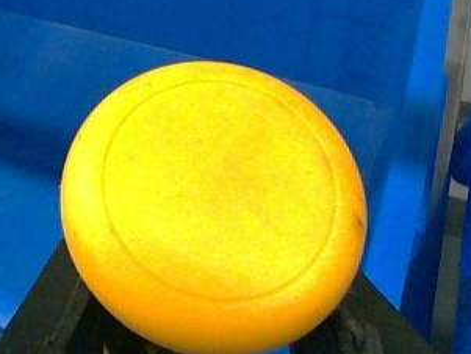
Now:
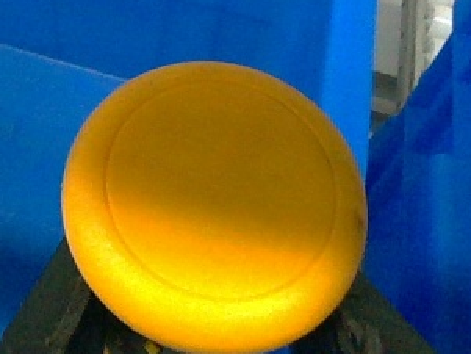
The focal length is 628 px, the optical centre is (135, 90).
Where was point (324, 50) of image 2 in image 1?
[417, 23]
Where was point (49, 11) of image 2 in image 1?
[226, 27]
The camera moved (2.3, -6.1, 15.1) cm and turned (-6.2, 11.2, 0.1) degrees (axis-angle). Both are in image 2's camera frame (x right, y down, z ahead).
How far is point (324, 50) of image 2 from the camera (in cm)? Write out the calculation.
In image 1: (417, 23)
Lens distortion: small
Without the rotation = (417, 23) rotated by (6.2, -11.2, -0.1) degrees = (283, -41)
Shift in y = -41 - 50 = -91 px
Pixels from centre = -41 - 90 = -131 px
Depth = (focal length · move down - pixels from centre · move ahead) / shift = (628 · (-6.1) - (-131) · 15.1) / (-91) = (-3830.8 - (-1978.1)) / (-91) = -1852.7 / (-91) = 20.4 cm
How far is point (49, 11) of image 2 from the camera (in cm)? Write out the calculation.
In image 1: (226, 27)
Lens distortion: small
Without the rotation = (226, 27) rotated by (6.2, -11.2, -0.1) degrees = (103, -42)
Shift in x = 103 - 49 = 54 px
Pixels from centre = 103 - 135 = -32 px
Depth = (focal length · move right - pixels from centre · move ahead) / shift = (628 · 2.3 - (-32) · 15.1) / 54 = (1444.4 - (-483.2)) / 54 = 1927.6 / 54 = 35.7 cm
